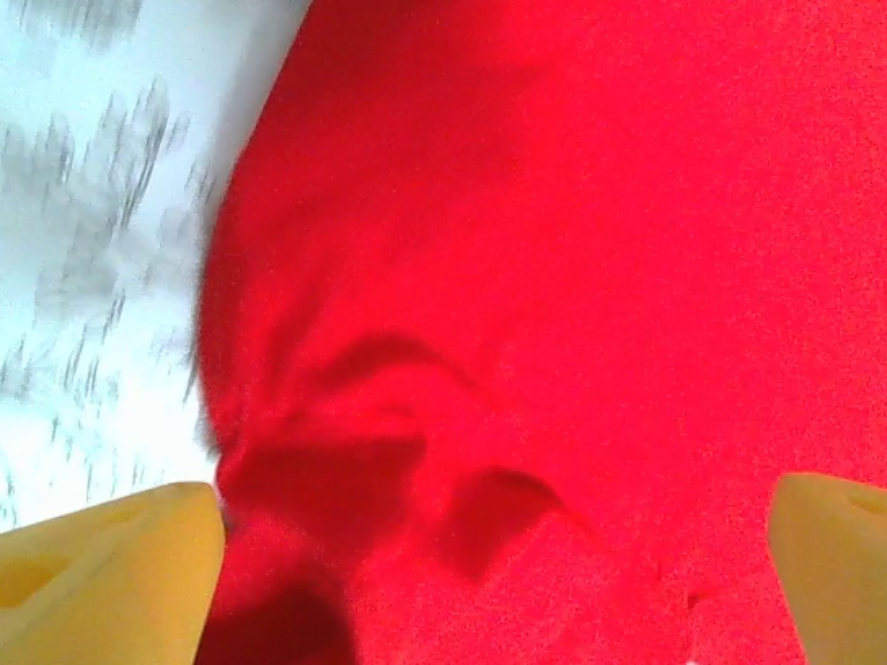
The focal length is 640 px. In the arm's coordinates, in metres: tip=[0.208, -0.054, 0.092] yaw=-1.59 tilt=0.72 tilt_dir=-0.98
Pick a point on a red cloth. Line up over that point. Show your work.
Red cloth: pixel (605, 237)
Where the gripper would land: (309, 399)
Offset right in the image ≈ 0.104 m
Offset up in the image ≈ 0.038 m
Image right, in the arm's axes = (cos(yaw), sin(yaw)) = (cos(-1.59), sin(-1.59)) = (-0.019, -1.000)
Image up, in the arm's axes = (-sin(yaw), cos(yaw)) = (1.000, -0.019)
Move = offset right · image right + offset up · image up = 0.104 · (-0.019, -1.000) + 0.038 · (1.000, -0.019) = (0.036, -0.105) m
Target = tip + move = (0.208, -0.054) + (0.036, -0.105) = (0.244, -0.159) m
Length of the move = √(0.036² + (-0.105)²) = 0.111 m
Lined up before the move (within 0.02 m)? 0.111 ≥ 0.02, so no
